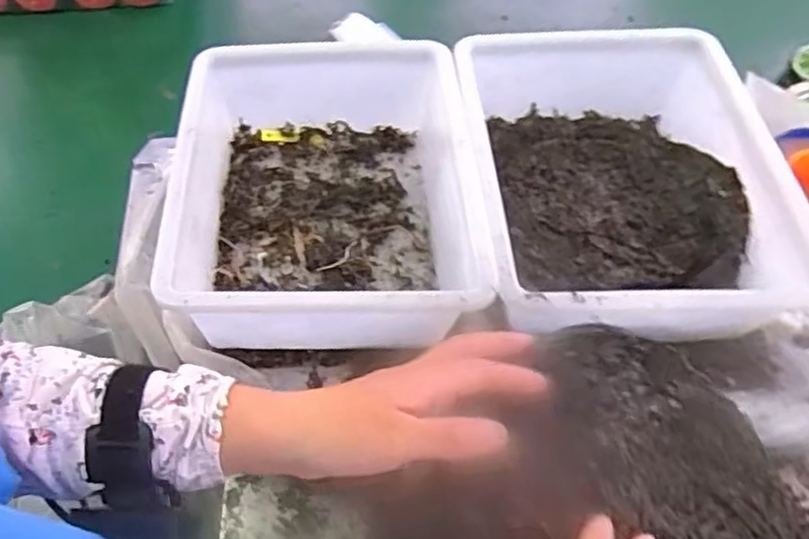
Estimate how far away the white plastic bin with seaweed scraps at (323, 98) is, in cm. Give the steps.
Opposite edges: (151, 271), (497, 271)
Real size: about 35.1 cm
Apparent size = 497 - 151 = 346 px
Focal length: about 670 px
Distance = focal length * real size / apparent size = 670 * 35.1 / 346 = 68.0 cm
